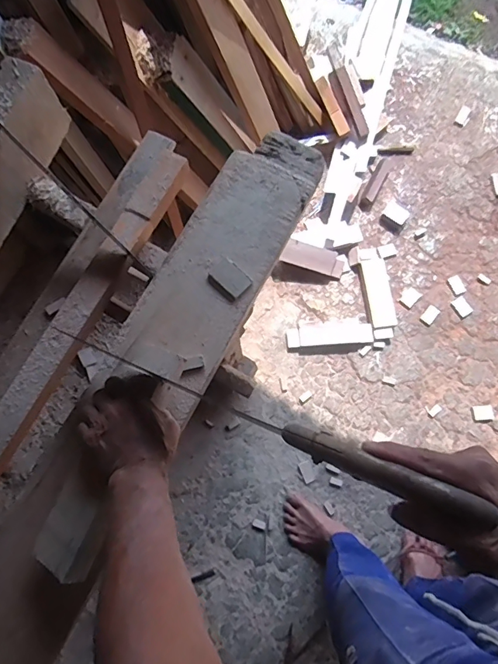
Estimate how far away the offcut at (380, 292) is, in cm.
134.9
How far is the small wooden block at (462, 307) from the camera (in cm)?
134.3
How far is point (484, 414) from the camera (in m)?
1.258
